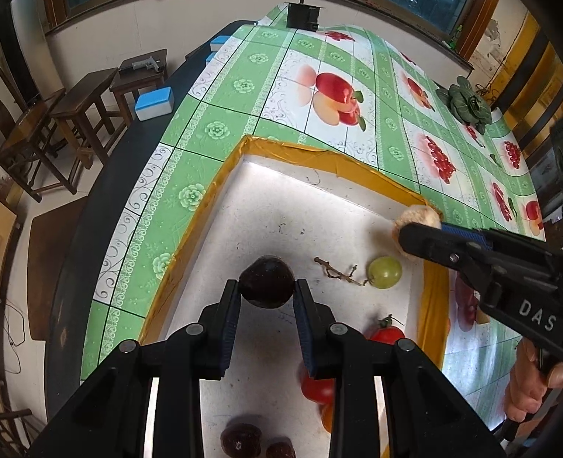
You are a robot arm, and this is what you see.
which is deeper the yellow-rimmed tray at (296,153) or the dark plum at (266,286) That's the yellow-rimmed tray.
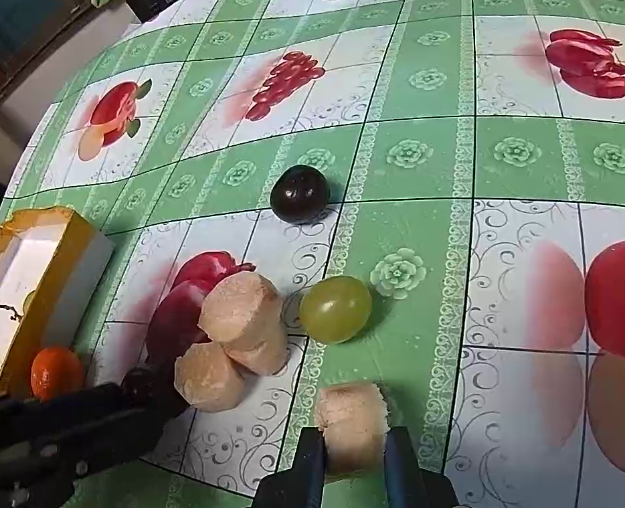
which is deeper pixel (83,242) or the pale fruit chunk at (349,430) That's pixel (83,242).
